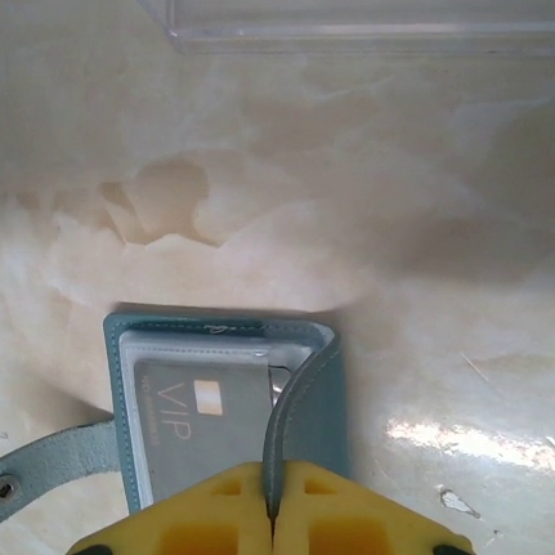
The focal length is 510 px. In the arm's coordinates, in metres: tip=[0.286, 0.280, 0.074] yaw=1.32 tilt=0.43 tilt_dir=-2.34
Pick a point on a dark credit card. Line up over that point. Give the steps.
Dark credit card: at (201, 415)
Where the gripper would land: (352, 368)
Error right in the image ≈ -0.044 m
Error up in the image ≈ -0.017 m
Image right, in the arm's axes = (cos(yaw), sin(yaw)) = (cos(1.32), sin(1.32)) = (0.248, 0.969)
Image up, in the arm's axes = (-sin(yaw), cos(yaw)) = (-0.969, 0.248)
Move = error right × image right + error up × image up = -0.044 × (0.248, 0.969) + (-0.017) × (-0.969, 0.248) = (0.006, -0.047) m
Goal = tip + move = (0.286, 0.280) + (0.006, -0.047) = (0.292, 0.233) m
Distance to move = √(0.006² + (-0.047)²) = 0.047 m
Lined up before the move (within 0.02 m)? 0.047 ≥ 0.02, so no
